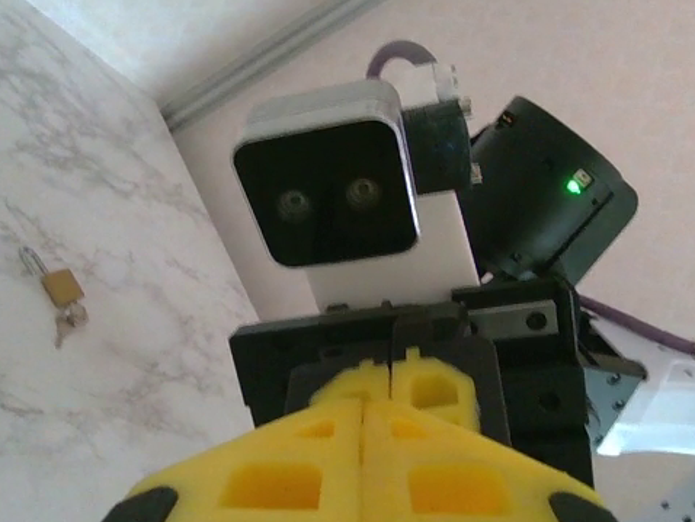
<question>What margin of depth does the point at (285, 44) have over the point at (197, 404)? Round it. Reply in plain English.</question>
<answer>The point at (285, 44) sits deeper in the scene than the point at (197, 404), by 15 inches.</answer>
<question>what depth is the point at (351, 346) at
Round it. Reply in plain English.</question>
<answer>Along the camera's viewing axis, the point at (351, 346) is 6 inches out.</answer>
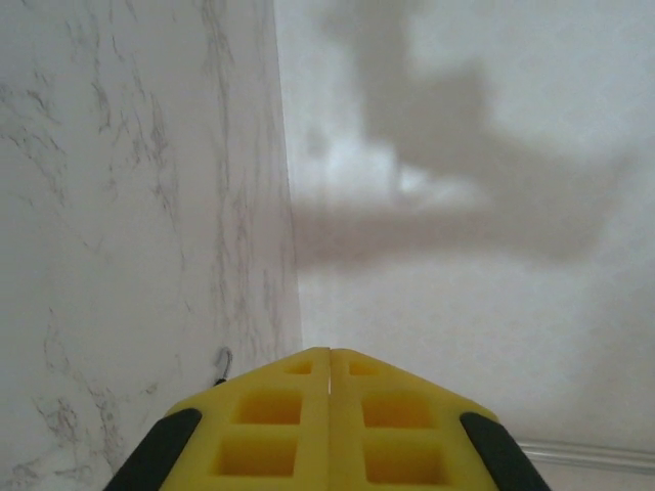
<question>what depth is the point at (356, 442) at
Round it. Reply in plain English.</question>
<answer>Along the camera's viewing axis, the point at (356, 442) is 2 inches out.</answer>
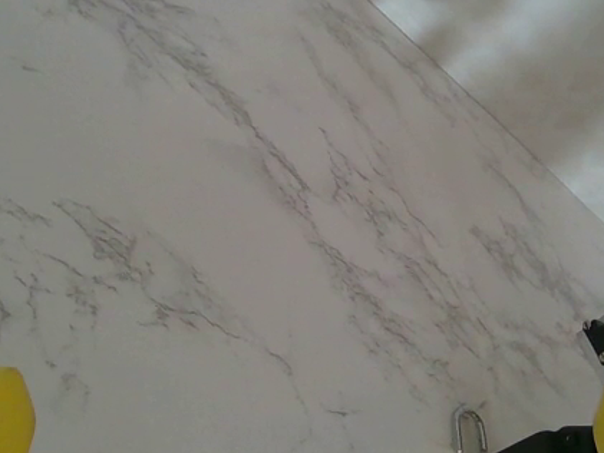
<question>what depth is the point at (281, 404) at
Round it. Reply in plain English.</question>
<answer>Along the camera's viewing axis, the point at (281, 404) is 10 inches out.</answer>
